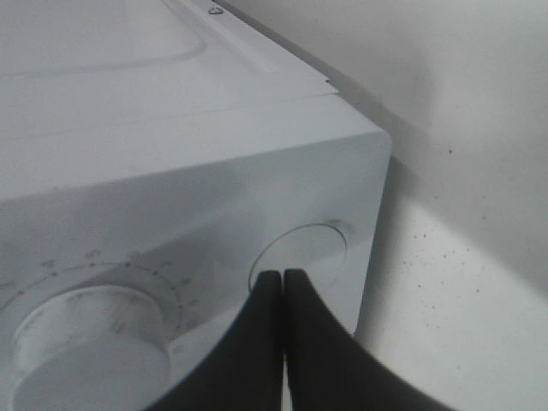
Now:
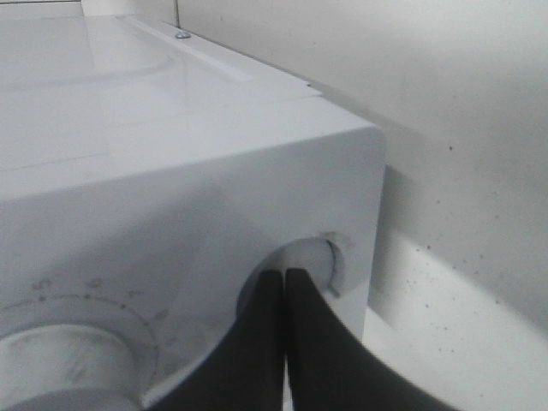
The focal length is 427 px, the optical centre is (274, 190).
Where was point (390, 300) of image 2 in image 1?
[388, 278]
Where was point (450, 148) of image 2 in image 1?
[450, 151]
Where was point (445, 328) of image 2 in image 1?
[433, 307]
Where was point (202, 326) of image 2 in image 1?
[219, 292]
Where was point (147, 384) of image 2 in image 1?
[172, 336]
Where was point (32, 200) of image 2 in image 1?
[87, 189]
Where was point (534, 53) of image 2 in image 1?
[529, 78]
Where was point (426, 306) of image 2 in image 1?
[418, 286]
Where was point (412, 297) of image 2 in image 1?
[407, 277]
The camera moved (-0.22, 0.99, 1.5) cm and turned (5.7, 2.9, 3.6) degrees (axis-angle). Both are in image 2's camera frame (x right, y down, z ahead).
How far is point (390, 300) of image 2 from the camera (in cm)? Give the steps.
Match in image 1: (388, 278)
Lens distortion: small
Corrected for the turn = (388, 278) rotated by (-5.7, -2.9, -3.6) degrees = (374, 315)
Parallax in x = 374 − 390 = -16 px
Pixels from centre = 374 − 274 = 100 px
Depth = (focal length × move right − pixels from centre × move ahead) / parallax = (427 × (-0.22) − 100 × 1.5) / (-16) = (-93.94 − 150) / (-16) = -243.94 / (-16) = 15.2 cm
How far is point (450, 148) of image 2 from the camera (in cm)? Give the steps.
Match in image 1: (450, 151)
Lens distortion: small
Corrected for the turn = (450, 151) rotated by (-5.7, -2.9, -3.6) degrees = (423, 184)
Parallax in y = 184 − 148 = 36 px
Pixels from centre = 184 − 190 = -6 px
Depth = (focal length × move down − pixels from centre × move ahead) / parallax = (427 × 0.99 − (-6) × 1.5) / 36 = (422.73 − (-9)) / 36 = 431.73 / 36 = 12.0 cm
